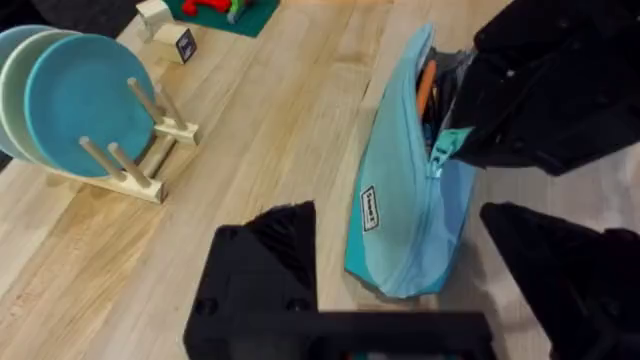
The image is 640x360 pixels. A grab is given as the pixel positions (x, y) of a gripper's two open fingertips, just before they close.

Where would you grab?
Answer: [[159, 70], [194, 30]]

